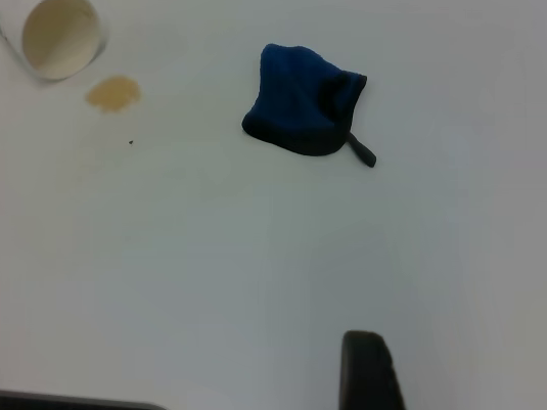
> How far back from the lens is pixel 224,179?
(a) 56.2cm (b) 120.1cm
a
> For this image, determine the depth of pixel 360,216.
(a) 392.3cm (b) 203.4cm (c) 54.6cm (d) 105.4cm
c
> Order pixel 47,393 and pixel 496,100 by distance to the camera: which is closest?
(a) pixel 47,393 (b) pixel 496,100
a
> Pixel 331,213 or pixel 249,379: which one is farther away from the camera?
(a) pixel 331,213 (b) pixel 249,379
a
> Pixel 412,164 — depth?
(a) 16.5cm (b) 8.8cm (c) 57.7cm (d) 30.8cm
c
